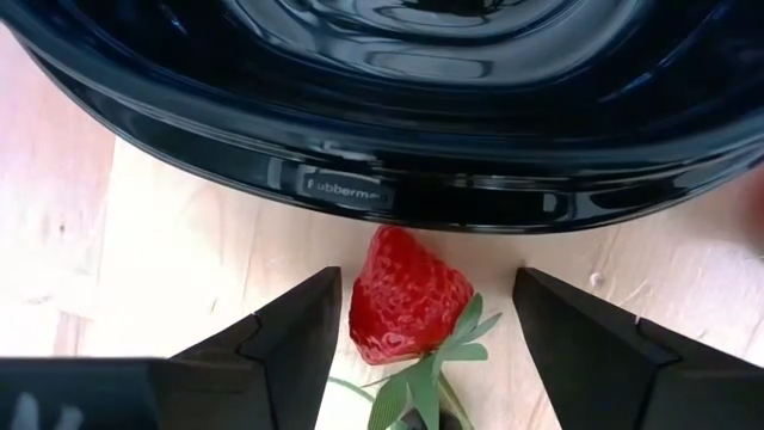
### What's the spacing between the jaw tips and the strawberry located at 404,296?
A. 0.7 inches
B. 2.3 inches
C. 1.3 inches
A.

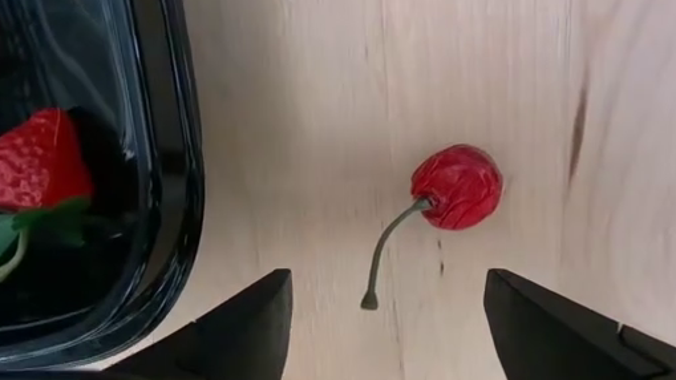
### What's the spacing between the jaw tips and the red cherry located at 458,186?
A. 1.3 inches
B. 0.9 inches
A.

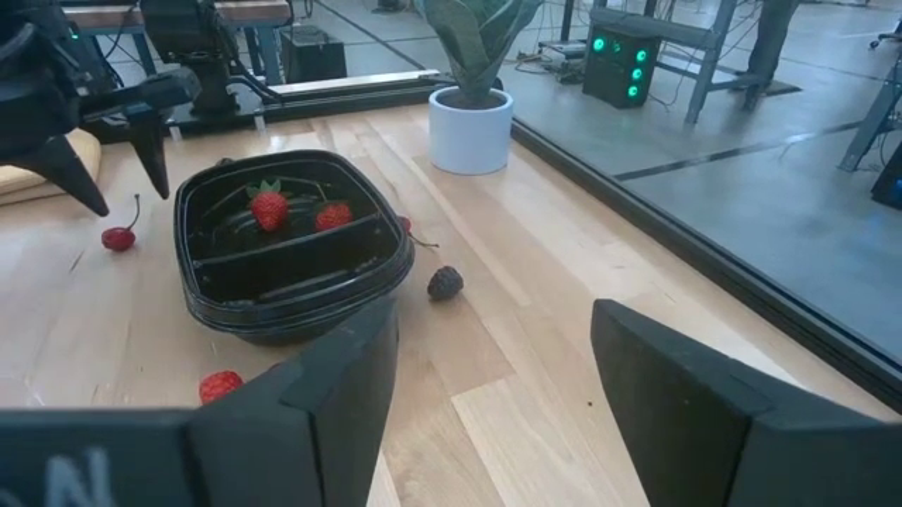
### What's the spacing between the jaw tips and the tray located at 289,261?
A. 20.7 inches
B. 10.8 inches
B.

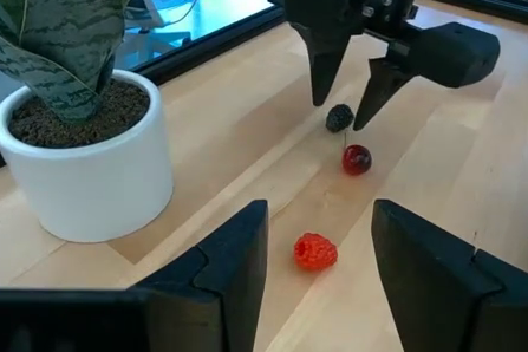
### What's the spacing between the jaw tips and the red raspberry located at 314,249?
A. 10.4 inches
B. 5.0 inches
B.

